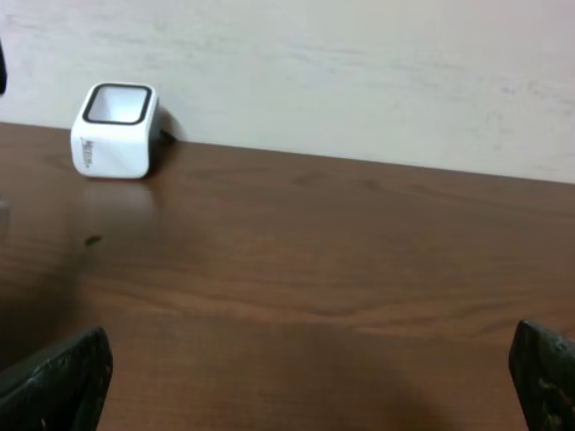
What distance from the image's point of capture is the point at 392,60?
530 millimetres

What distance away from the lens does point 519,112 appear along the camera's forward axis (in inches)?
21.72

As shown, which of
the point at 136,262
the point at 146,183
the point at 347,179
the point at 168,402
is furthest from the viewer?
the point at 347,179

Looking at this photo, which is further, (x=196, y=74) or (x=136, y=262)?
(x=196, y=74)

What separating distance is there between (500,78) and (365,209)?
27.3 cm

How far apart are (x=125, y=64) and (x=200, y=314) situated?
40.8cm

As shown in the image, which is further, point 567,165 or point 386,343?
point 567,165

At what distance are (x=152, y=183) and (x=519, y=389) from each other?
0.465 meters

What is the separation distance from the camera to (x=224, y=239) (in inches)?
16.06

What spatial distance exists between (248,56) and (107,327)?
39.4 centimetres

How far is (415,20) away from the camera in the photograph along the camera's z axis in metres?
0.503

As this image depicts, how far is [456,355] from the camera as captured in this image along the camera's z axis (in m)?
0.301

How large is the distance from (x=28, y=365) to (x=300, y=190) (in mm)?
443

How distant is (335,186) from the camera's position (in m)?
0.527

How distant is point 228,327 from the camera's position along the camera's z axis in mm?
309

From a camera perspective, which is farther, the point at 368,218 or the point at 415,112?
the point at 415,112

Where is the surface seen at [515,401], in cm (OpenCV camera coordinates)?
(16.0, 13.0, 27.1)

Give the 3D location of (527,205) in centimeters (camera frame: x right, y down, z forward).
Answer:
(33.1, -1.4, 53.1)

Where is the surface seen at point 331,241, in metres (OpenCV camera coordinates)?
(0.047, 0.028, 0.419)

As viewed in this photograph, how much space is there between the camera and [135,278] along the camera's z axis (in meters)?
0.348

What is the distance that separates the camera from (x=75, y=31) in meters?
0.543

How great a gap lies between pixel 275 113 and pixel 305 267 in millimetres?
285

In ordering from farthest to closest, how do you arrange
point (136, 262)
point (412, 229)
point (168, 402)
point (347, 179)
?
point (347, 179) > point (412, 229) > point (136, 262) > point (168, 402)
